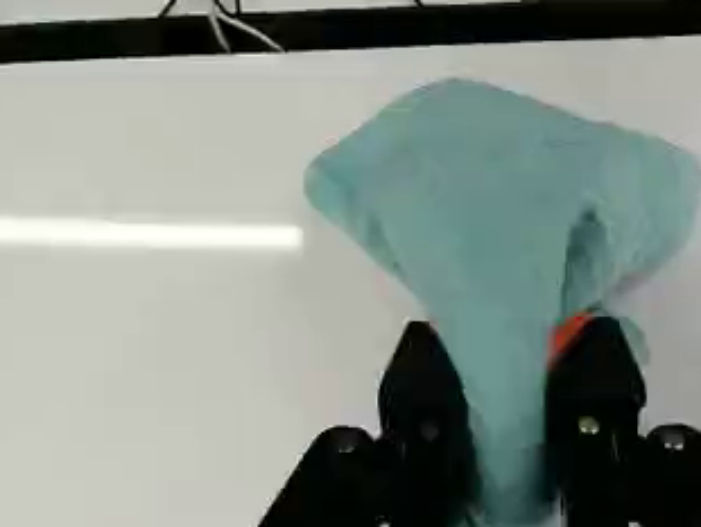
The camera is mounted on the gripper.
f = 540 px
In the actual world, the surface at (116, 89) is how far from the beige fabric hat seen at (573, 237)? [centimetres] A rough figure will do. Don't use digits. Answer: Beige fabric hat not found.
Calculate the distance from the surface at (299, 57) to the tabletop seen at (78, 439). [centimetres] A rough figure will do. Don't use digits. Answer: Twenty-three centimetres.
